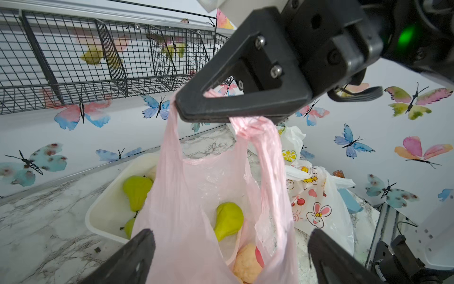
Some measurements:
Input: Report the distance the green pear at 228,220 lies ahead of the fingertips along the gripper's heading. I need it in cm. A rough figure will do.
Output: 21 cm
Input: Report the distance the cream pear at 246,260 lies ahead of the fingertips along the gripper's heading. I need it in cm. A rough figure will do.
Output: 14 cm
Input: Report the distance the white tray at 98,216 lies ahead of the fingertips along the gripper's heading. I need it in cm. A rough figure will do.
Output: 21 cm
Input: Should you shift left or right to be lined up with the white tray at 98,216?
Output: Left
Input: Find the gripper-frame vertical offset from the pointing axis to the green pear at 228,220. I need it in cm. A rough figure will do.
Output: Down by 24 cm
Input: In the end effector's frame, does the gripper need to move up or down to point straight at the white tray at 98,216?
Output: Down
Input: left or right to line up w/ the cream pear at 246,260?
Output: Right
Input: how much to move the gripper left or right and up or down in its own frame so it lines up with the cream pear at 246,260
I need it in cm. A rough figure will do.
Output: Right by 4 cm, down by 28 cm
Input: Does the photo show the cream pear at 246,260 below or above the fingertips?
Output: Below
